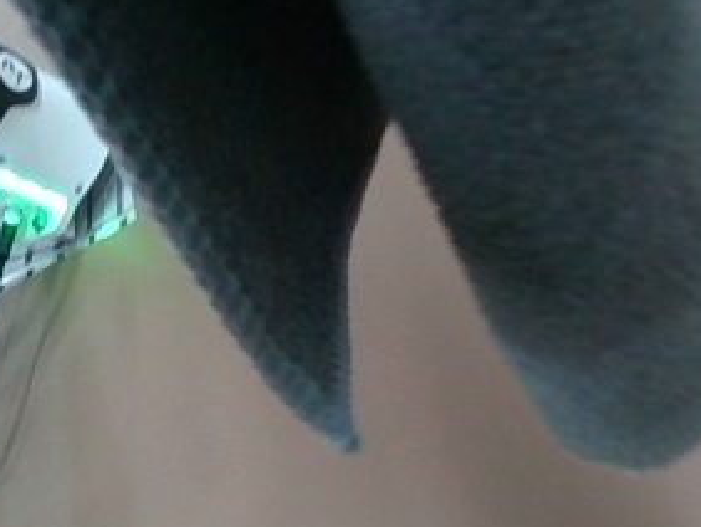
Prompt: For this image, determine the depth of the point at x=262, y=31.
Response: Roughly 13.1cm.

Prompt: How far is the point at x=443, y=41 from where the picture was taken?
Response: Roughly 12.2cm.

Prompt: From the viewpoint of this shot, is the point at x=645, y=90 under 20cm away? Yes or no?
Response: Yes.

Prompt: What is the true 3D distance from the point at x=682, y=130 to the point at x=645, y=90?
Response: Roughly 1.0cm.

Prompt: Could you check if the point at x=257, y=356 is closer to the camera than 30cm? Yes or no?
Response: Yes.

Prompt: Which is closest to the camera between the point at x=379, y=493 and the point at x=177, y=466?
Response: The point at x=379, y=493.

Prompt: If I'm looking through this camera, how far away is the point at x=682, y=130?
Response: Roughly 13.1cm.

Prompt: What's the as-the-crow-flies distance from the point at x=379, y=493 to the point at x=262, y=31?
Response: Roughly 53.3cm.

